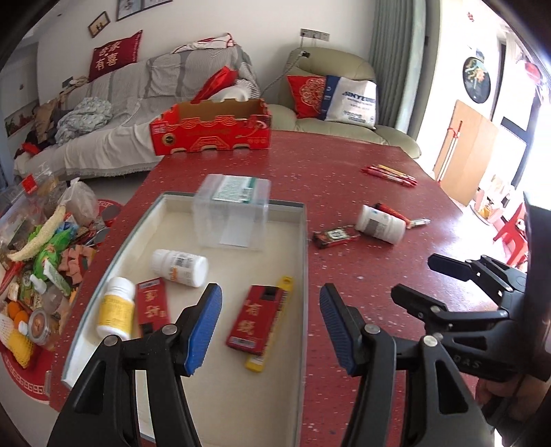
pixel (353,133) or pixel (426,329) farther away ... Pixel (353,133).
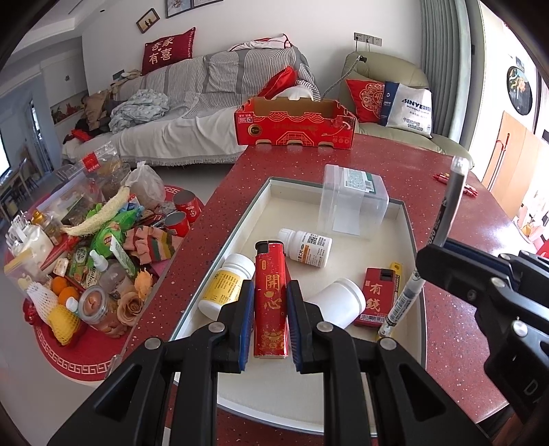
the shallow cream tray at (275,186) or pixel (269,262) farther away ... The shallow cream tray at (275,186).
